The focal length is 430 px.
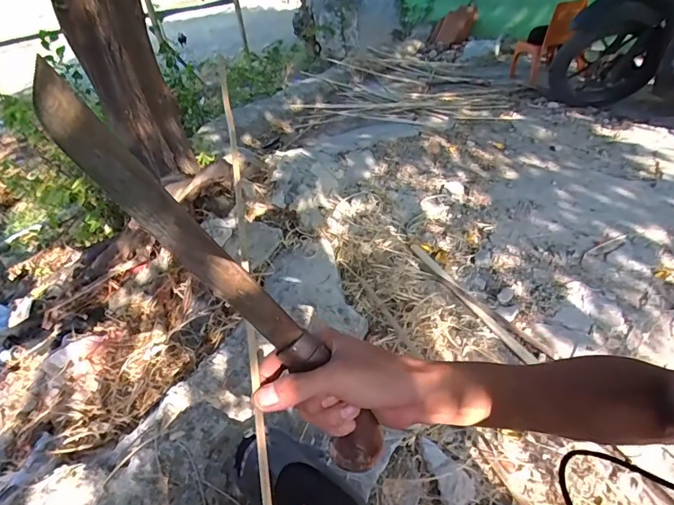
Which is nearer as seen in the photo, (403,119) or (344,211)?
(344,211)

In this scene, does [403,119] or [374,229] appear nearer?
[374,229]

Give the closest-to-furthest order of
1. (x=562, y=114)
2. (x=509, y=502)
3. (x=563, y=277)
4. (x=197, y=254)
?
(x=197, y=254)
(x=509, y=502)
(x=563, y=277)
(x=562, y=114)

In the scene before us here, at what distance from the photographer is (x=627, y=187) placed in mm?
1669

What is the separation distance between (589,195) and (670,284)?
0.47 metres

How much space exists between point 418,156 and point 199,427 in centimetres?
148.0

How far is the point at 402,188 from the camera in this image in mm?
1760

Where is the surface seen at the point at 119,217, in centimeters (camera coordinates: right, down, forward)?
(-109.2, -17.7, 216.2)

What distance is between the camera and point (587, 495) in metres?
0.85

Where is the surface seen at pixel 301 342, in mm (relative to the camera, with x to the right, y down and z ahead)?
(-28, 72, 342)

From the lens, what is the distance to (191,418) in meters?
0.93

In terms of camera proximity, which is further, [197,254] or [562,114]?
[562,114]

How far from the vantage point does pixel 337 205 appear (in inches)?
62.22

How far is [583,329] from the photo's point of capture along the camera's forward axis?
1175 millimetres

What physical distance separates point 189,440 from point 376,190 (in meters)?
1.18

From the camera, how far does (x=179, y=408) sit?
37.22 inches

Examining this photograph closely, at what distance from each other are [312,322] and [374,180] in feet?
2.88

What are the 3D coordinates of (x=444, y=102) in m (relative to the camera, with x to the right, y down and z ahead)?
(0.641, -0.897, 2.572)

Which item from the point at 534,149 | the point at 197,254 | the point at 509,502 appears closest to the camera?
the point at 197,254

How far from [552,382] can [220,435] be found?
722 mm

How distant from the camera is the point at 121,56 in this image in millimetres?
1302

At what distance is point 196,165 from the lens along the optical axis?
5.369ft

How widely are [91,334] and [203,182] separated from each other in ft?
2.13
